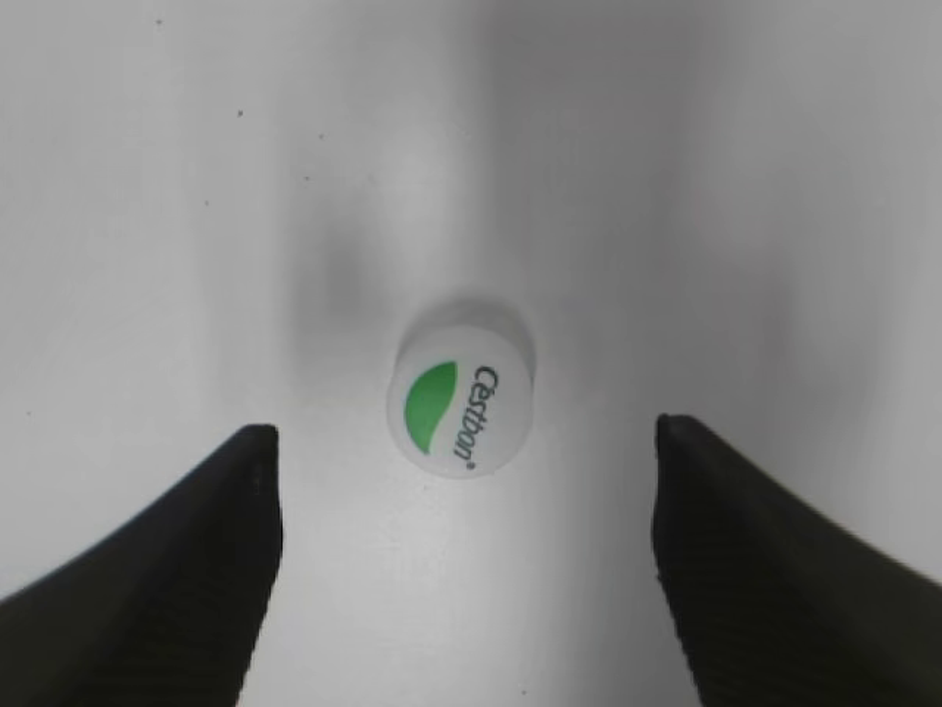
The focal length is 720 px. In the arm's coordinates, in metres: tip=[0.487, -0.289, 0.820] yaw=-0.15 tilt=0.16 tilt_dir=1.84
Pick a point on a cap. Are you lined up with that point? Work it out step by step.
Cap: at (458, 401)
Going straight down, the gripper lands at: (473, 409)
Gap right in the image: about -0.003 m
Gap up in the image: about 0.002 m
Image right, in the arm's axes = (cos(yaw), sin(yaw)) = (cos(-0.15), sin(-0.15)) = (0.989, -0.149)
Image up, in the arm's axes = (-sin(yaw), cos(yaw)) = (0.149, 0.989)
Move = gap right * image right + gap up * image up = -0.003 * (0.989, -0.149) + 0.002 * (0.149, 0.989) = (-0.003, 0.002) m
Goal = tip + move = (0.487, -0.289) + (-0.003, 0.002) = (0.484, -0.287) m
Length of the move = sqrt((-0.003)^2 + 0.002^2) = 0.004 m
Lined up (within 0.02 m)? 0.004 < 0.02, so yes
